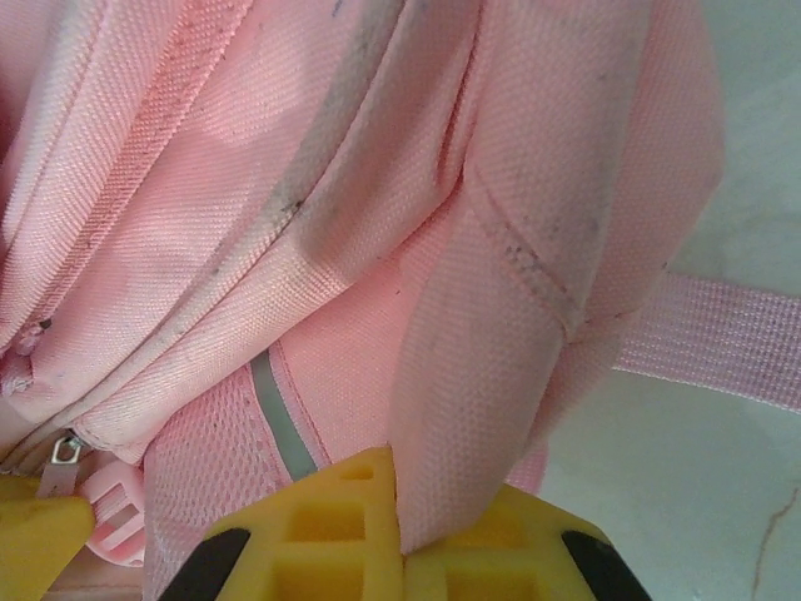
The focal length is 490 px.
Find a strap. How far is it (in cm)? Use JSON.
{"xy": [721, 337], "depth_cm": 11.6}
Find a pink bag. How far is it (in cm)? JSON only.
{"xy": [429, 200], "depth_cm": 9.0}
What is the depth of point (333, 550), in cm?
6.5
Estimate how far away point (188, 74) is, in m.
0.092
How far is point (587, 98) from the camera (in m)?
0.065
